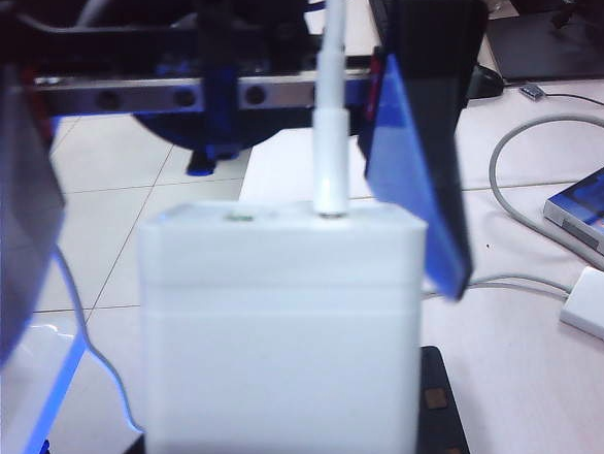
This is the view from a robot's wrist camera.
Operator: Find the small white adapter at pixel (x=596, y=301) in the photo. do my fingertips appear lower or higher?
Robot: Lower.
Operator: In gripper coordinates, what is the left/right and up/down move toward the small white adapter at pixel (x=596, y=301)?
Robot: Right: 0.225 m, then down: 0.189 m.
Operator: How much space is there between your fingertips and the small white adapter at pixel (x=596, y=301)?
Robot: Around 0.383 m.
